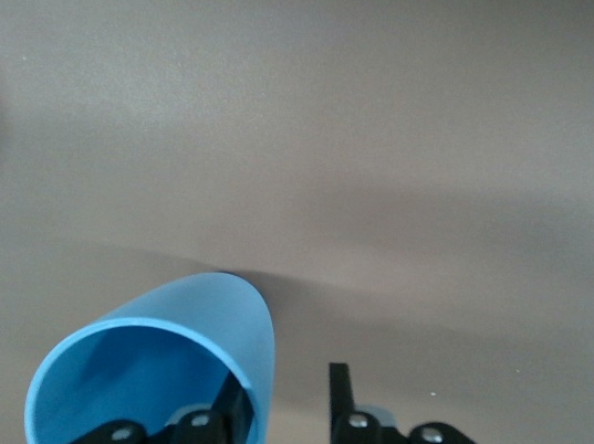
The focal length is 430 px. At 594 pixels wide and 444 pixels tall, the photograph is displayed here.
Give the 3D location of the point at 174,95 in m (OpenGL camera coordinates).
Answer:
(-0.063, 0.065, -0.226)

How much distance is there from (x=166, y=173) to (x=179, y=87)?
0.045 m

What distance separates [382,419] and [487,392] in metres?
0.062

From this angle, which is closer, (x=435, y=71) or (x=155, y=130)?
(x=435, y=71)

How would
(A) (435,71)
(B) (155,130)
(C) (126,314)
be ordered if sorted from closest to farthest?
(C) (126,314) < (A) (435,71) < (B) (155,130)

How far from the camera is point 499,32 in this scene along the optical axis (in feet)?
0.666

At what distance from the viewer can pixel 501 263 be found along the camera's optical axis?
0.728 feet

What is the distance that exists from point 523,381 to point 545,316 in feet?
0.133

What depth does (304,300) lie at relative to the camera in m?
0.238

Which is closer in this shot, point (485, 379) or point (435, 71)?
point (435, 71)

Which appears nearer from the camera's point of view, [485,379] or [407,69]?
[407,69]

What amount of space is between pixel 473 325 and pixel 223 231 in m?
0.147

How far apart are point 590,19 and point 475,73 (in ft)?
0.190

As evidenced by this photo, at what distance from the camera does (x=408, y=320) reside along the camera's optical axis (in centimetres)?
23.3

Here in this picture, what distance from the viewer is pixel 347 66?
0.214m

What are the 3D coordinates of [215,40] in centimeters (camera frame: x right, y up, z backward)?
(-4.1, 9.1, -21.9)

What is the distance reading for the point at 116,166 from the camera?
9.30 inches

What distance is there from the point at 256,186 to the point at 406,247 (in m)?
0.087

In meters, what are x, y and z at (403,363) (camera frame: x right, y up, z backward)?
(0.060, -0.081, -0.238)

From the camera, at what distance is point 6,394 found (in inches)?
10.60

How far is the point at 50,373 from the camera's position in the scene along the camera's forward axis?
0.143m

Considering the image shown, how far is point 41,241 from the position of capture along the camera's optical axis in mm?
249

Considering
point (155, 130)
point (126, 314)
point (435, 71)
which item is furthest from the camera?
point (155, 130)
